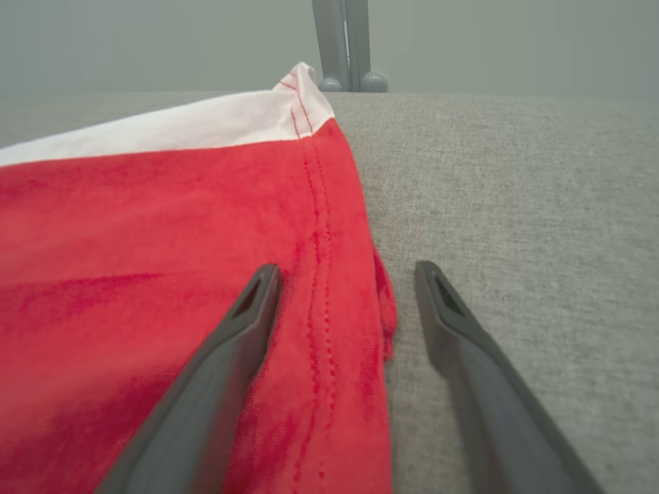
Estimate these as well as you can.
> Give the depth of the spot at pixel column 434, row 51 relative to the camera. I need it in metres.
around 0.454 metres
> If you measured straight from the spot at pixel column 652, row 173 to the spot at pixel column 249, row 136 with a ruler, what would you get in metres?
around 0.160 metres
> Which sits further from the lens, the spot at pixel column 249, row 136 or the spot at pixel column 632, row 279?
the spot at pixel column 249, row 136
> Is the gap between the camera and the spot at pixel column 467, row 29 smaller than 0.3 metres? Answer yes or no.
no
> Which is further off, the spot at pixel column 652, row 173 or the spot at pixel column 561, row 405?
the spot at pixel column 652, row 173
